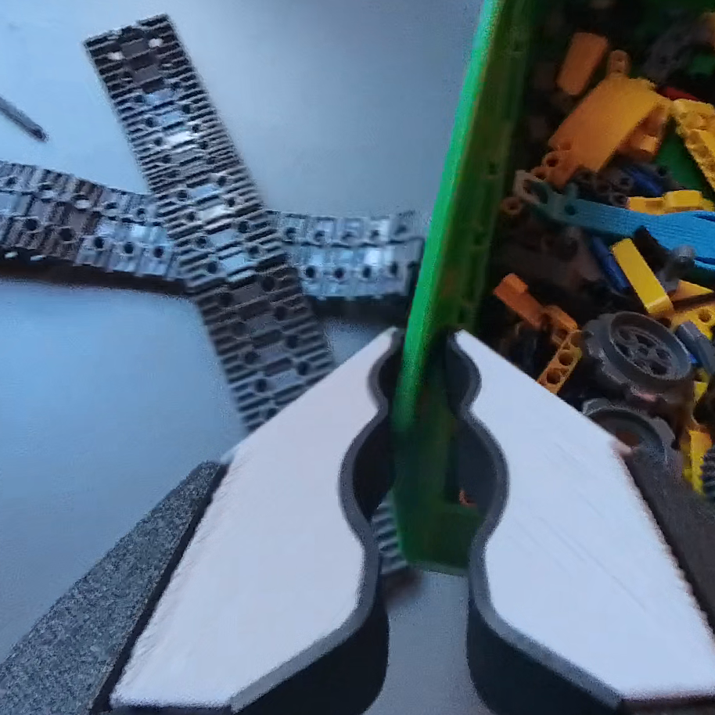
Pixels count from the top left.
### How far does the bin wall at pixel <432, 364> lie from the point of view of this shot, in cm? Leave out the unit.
13.6

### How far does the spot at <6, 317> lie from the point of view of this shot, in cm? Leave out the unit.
26.0

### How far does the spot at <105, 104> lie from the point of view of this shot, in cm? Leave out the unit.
30.1

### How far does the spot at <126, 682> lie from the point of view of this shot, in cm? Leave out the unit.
6.6

